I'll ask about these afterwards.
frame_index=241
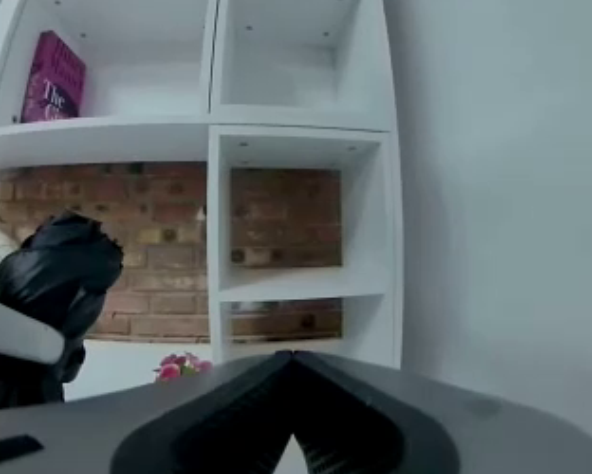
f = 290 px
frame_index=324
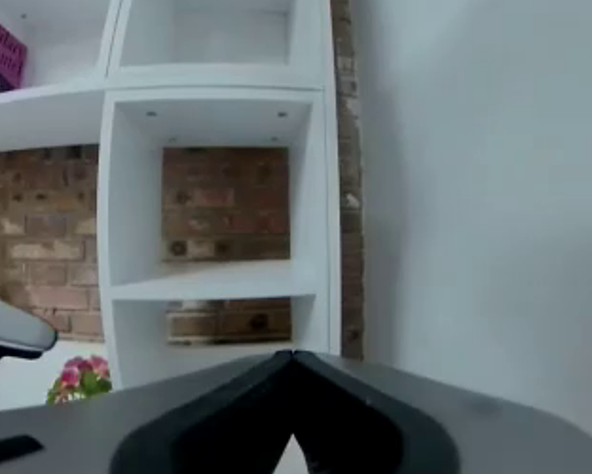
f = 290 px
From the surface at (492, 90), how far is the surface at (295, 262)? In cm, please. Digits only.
40.2
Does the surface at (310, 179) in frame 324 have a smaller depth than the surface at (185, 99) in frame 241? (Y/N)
Y
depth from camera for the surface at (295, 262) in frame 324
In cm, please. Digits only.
51.2
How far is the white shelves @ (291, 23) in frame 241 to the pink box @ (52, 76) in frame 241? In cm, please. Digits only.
55.5
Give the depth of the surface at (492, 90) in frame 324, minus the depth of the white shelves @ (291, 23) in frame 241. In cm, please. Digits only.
-28.3
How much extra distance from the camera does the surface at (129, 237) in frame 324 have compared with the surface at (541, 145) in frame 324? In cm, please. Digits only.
14.6
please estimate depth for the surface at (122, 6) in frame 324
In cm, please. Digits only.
29.2
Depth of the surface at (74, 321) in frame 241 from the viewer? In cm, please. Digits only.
18.4
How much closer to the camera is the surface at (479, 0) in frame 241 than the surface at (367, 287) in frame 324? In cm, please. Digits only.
29.7
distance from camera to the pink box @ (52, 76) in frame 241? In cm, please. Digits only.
44.7
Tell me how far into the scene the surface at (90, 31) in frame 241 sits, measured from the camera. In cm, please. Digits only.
50.6
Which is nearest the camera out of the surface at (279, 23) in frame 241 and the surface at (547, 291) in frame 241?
surface at (547, 291) in frame 241
